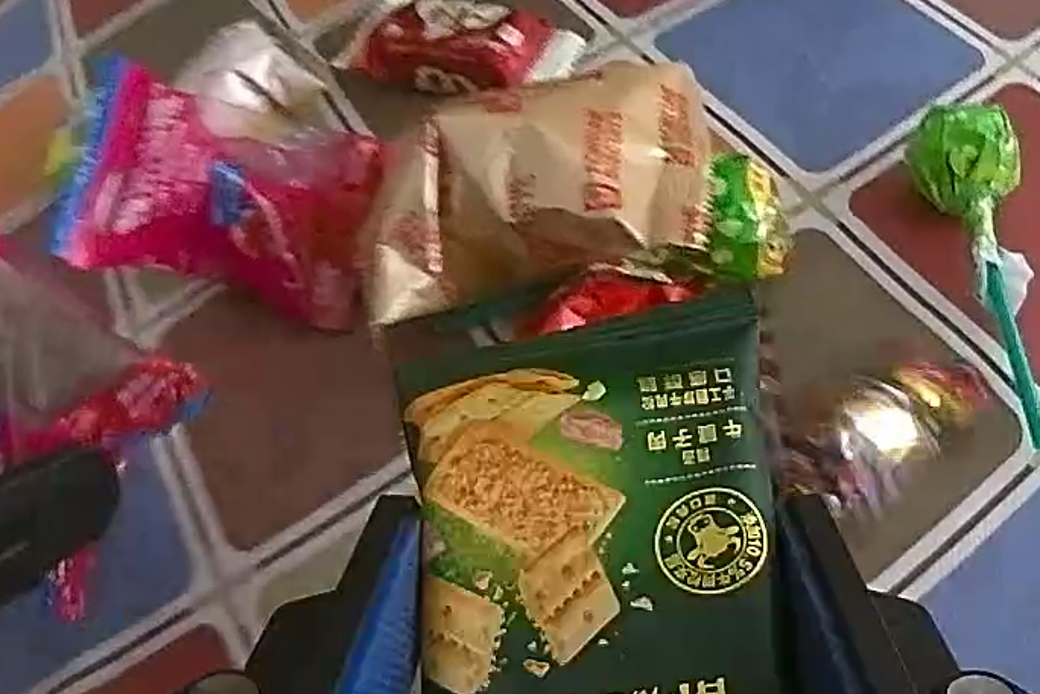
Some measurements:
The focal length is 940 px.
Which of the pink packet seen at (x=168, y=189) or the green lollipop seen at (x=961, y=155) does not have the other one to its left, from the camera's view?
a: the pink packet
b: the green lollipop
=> a
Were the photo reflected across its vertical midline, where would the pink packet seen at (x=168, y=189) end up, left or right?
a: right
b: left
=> a
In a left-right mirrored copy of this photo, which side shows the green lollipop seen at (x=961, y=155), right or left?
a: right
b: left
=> b
